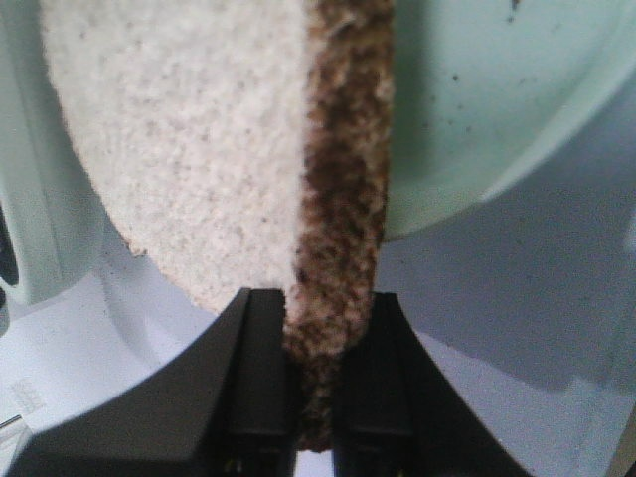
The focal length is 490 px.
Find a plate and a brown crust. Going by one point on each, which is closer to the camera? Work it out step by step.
Plate: at (497, 110), depth: about 10.0 cm
Brown crust: at (343, 229), depth: about 8.0 cm
Compare the depths: 8.0 < 10.0
Closer to the camera: brown crust
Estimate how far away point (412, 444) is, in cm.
7.3
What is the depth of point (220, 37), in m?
0.109
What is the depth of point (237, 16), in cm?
10.4
